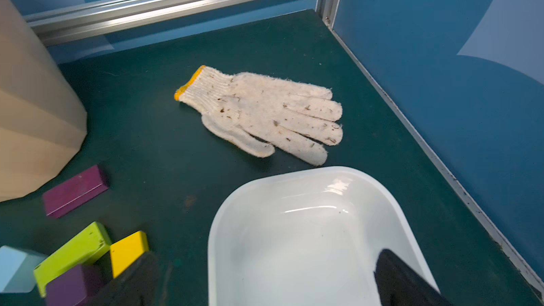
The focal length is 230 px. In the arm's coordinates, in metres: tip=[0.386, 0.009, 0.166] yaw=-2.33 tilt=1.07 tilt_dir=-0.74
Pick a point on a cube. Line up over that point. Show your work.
Cube: at (7, 274)
Where the gripper would land: (265, 289)
Offset right in the image ≈ -0.233 m
Offset up in the image ≈ 0.007 m
Image right, in the arm's axes = (cos(yaw), sin(yaw)) = (cos(-2.33), sin(-2.33)) = (-0.688, -0.725)
Image up, in the arm's axes = (-sin(yaw), cos(yaw)) = (0.725, -0.688)
Move = offset right × image right + offset up × image up = -0.233 × (-0.688, -0.725) + 0.007 × (0.725, -0.688) = (0.165, 0.164) m
Goal = tip + move = (0.386, 0.009) + (0.165, 0.164) = (0.551, 0.173) m
Length of the move = √(0.165² + 0.164²) = 0.233 m
Lined up already (within 0.02 m)? 0.233 ≥ 0.02, so no
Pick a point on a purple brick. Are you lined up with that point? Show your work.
Purple brick: at (68, 195)
Where the gripper would land: (265, 289)
Offset right in the image ≈ -0.223 m
Offset up in the image ≈ 0.081 m
Image right, in the arm's axes = (cos(yaw), sin(yaw)) = (cos(-2.33), sin(-2.33)) = (-0.688, -0.725)
Image up, in the arm's axes = (-sin(yaw), cos(yaw)) = (0.725, -0.688)
Move = offset right × image right + offset up × image up = -0.223 × (-0.688, -0.725) + 0.081 × (0.725, -0.688) = (0.212, 0.106) m
Goal = tip + move = (0.386, 0.009) + (0.212, 0.106) = (0.598, 0.115) m
Length of the move = √(0.212² + 0.106²) = 0.237 m
Lined up (within 0.02 m)? 0.237 ≥ 0.02, so no
